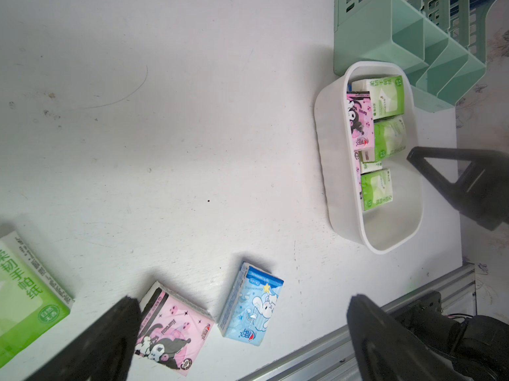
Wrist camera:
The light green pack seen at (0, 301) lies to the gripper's left.
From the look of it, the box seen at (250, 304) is 0.248 m from the camera.
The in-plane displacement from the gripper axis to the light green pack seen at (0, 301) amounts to 0.172 m left and 0.053 m down.
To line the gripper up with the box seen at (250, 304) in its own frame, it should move 0.006 m right and 0.140 m down.
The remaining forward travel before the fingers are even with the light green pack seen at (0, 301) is 0.041 m.
